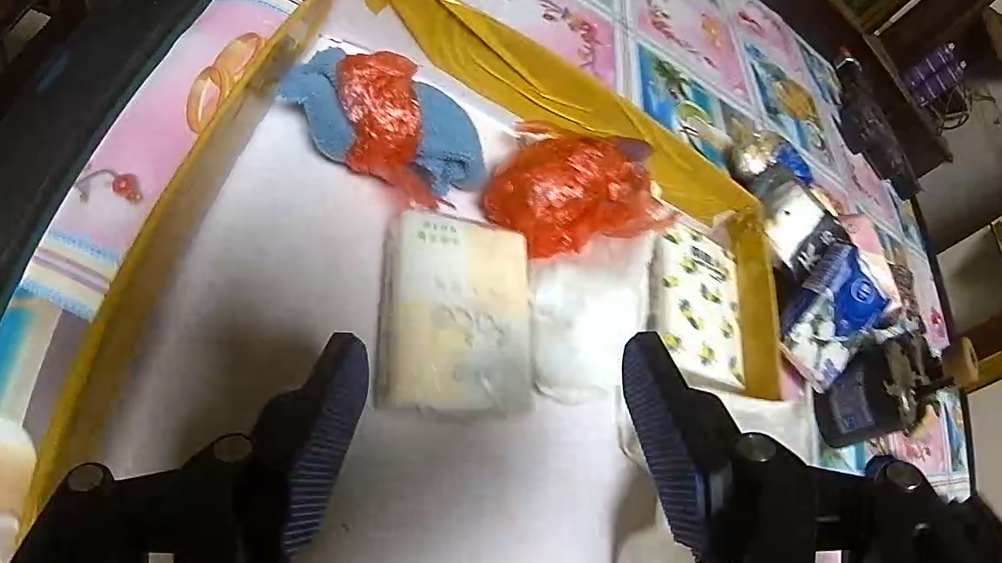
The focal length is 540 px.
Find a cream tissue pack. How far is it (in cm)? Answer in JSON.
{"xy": [451, 320], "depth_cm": 16.3}
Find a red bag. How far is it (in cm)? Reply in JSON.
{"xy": [572, 199], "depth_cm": 19.1}
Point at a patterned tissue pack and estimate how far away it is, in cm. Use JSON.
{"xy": [697, 311], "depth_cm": 21.3}
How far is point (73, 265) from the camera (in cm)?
12.7
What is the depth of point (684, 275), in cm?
21.9
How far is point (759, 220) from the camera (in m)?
0.250
